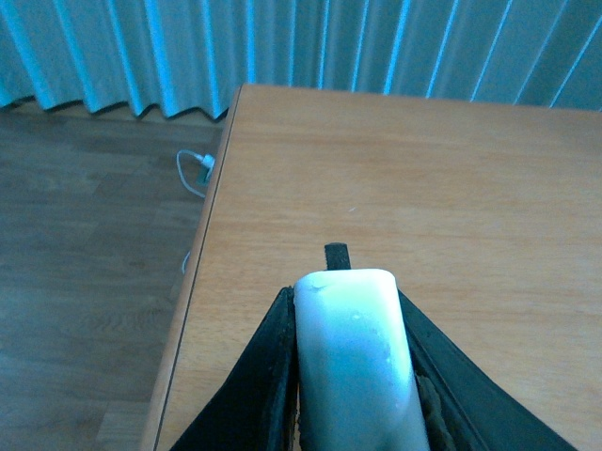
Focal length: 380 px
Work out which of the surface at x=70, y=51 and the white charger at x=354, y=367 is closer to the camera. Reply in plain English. Looking at the surface at x=70, y=51 and the white charger at x=354, y=367, the camera sits closer to the white charger at x=354, y=367.
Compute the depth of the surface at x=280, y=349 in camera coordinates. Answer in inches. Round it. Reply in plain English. The range from the camera to the surface at x=280, y=349 is 3in.
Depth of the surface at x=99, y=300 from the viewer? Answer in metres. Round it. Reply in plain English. The surface at x=99, y=300 has a depth from the camera of 0.82m.
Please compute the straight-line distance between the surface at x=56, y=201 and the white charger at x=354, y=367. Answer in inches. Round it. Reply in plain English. The surface at x=56, y=201 and the white charger at x=354, y=367 are 47in apart.
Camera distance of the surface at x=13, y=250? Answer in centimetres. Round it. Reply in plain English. The z-distance from the camera to the surface at x=13, y=250 is 90cm.
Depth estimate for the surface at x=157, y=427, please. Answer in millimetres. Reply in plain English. The range from the camera to the surface at x=157, y=427 is 160mm.
